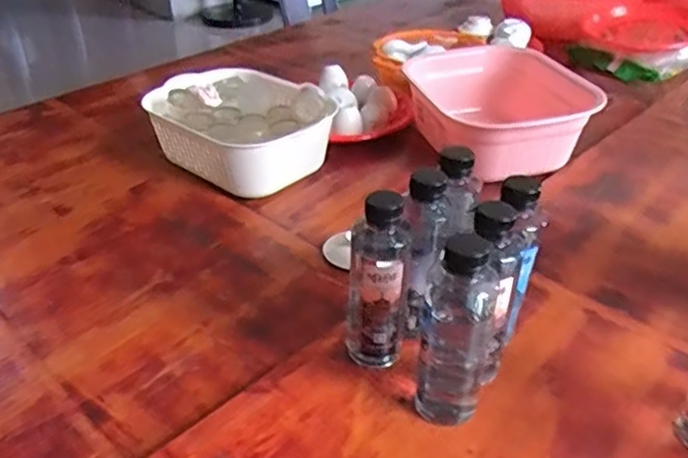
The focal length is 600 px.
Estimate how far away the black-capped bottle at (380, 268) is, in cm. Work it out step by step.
Edge pixels: (384, 189), (372, 367)
True span ≈ 16.3 cm
Span in the image = √((384 − 372)² + (367 − 189)²) = 178 px
Depth = focal length × true span ÷ span in the image = 600 × 16.3 ÷ 178 = 54.9 cm
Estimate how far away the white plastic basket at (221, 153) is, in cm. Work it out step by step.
Edge pixels: (140, 104), (328, 148)
True span ≈ 30.4 cm
Span in the image = √((328 − 140)² + (148 − 104)²) = 193 px
Depth = focal length × true span ÷ span in the image = 600 × 30.4 ÷ 193 = 94.5 cm
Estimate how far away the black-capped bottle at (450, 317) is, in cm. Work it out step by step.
Edge pixels: (467, 233), (445, 425)
True span ≈ 15.9 cm
Span in the image = √((467 − 445)² + (425 − 233)²) = 193 px
Depth = focal length × true span ÷ span in the image = 600 × 15.9 ÷ 193 = 49.4 cm
